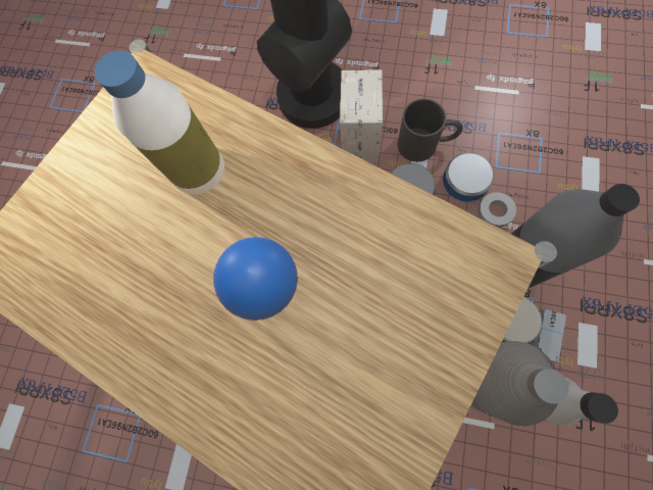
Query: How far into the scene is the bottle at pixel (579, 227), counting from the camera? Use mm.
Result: The distance from the camera to the bottle at pixel (579, 227) is 457 millimetres.
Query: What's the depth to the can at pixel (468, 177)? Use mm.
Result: The can at pixel (468, 177) sits 727 millimetres from the camera.
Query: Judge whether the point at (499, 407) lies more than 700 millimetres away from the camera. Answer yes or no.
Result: no
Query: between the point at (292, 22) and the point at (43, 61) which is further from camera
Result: Of the point at (292, 22) and the point at (43, 61), the one with the larger depth is the point at (43, 61).
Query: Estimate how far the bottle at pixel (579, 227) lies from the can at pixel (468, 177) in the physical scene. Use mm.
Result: Between the can at pixel (468, 177) and the bottle at pixel (579, 227), the distance is 290 millimetres.
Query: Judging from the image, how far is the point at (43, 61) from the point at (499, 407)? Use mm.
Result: The point at (43, 61) and the point at (499, 407) are 1108 millimetres apart.
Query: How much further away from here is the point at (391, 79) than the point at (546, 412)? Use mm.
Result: The depth of the point at (391, 79) exceeds that of the point at (546, 412) by 418 millimetres.
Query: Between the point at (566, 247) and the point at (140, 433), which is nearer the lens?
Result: Of the point at (566, 247) and the point at (140, 433), the one nearer the lens is the point at (566, 247).
